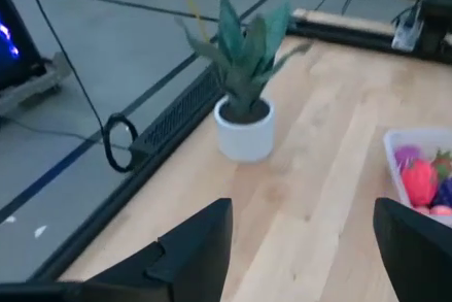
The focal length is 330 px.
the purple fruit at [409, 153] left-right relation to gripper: Right
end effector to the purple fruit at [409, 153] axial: 372 mm
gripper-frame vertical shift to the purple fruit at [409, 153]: 108 mm down
